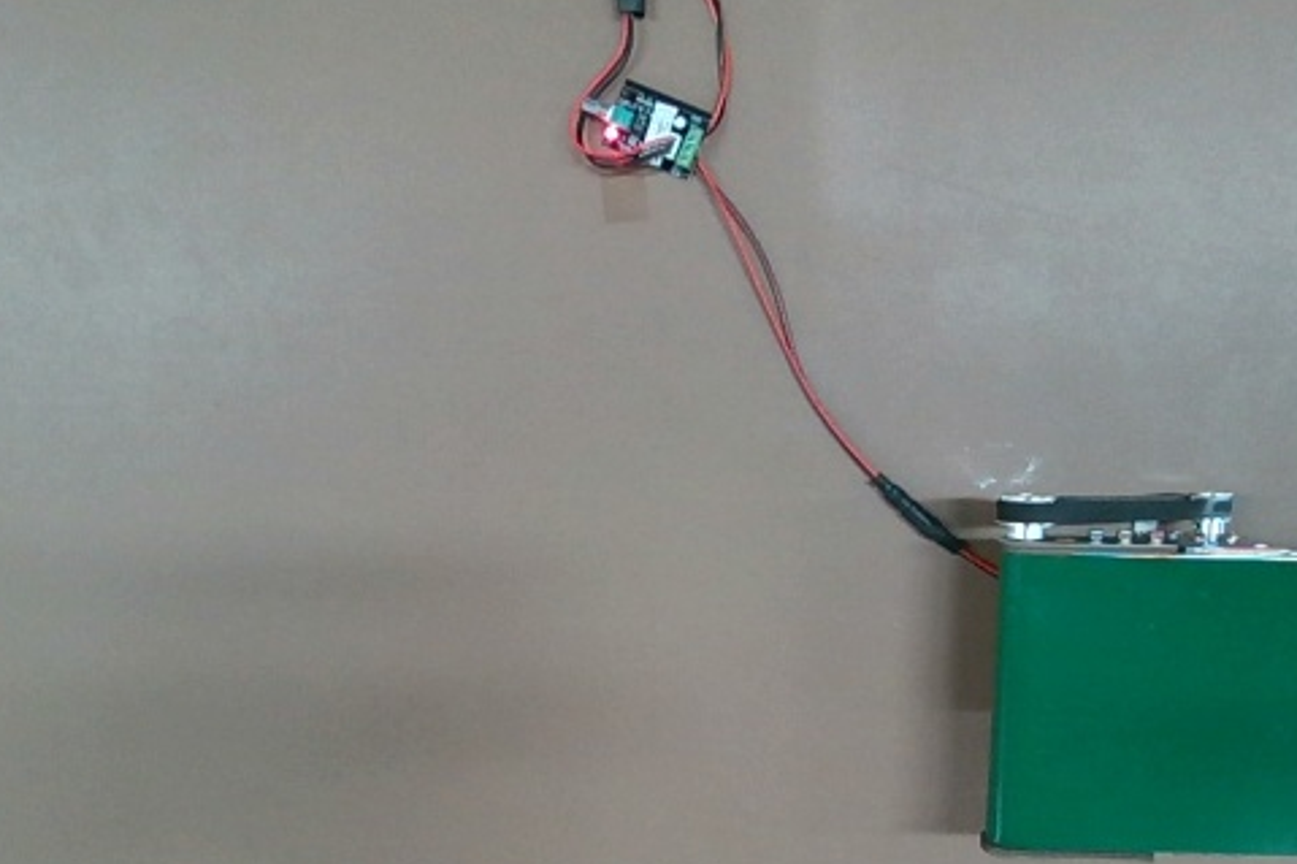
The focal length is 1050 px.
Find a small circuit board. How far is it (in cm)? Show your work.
Position in the image: (651, 120)
Opposite edges: (609, 110), (699, 147)
Size in the image = √((699 - 609)² + (147 - 110)²) = 97 px
True size ≈ 5.0 cm
Distance = focal length · true size / size in the image = 1050 · 5.0 / 97 = 54.1 cm
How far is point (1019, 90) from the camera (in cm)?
53.4
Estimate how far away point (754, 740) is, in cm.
58.8
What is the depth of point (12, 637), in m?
0.604
